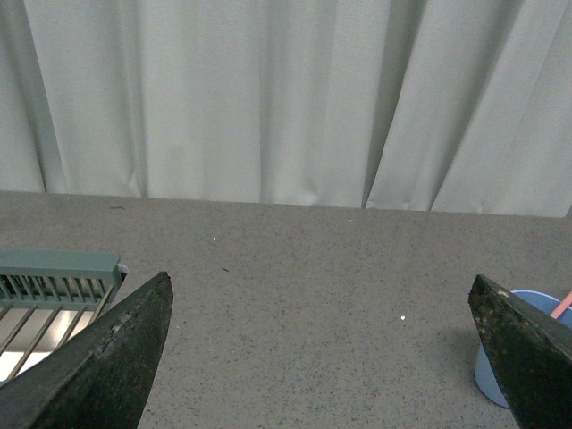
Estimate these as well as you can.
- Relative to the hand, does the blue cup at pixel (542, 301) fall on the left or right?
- Right.
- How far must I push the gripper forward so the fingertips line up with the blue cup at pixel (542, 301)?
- Around 0.185 m.
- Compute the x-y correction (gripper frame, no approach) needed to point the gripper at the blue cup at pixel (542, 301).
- Right by 0.246 m / down by 0.175 m.
